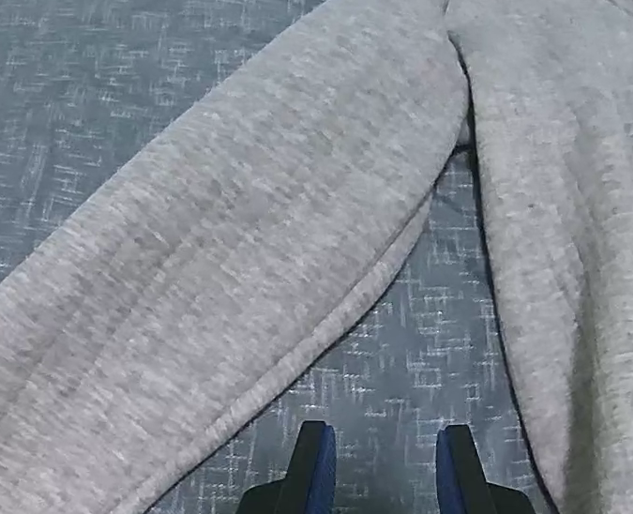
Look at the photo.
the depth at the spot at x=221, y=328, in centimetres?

23.1 cm

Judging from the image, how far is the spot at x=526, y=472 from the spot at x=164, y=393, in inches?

6.3 in

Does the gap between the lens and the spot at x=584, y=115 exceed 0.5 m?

No

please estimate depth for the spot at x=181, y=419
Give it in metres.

0.220 m

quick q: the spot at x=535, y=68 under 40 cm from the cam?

Yes

